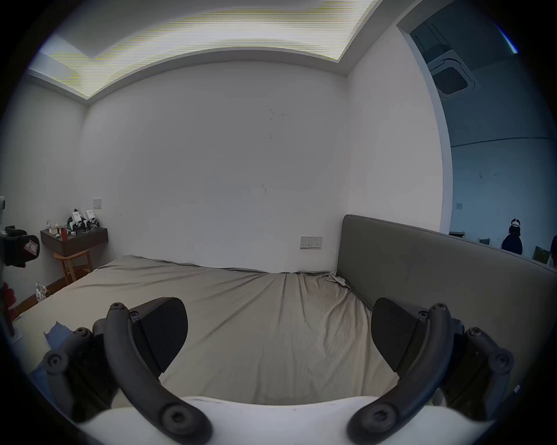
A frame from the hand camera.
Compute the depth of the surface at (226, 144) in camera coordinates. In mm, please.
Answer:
1116 mm
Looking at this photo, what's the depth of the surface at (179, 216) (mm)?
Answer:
1154 mm
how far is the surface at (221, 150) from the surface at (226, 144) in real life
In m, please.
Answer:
0.056 m
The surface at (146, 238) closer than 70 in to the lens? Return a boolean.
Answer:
True
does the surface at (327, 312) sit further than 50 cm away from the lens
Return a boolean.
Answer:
True
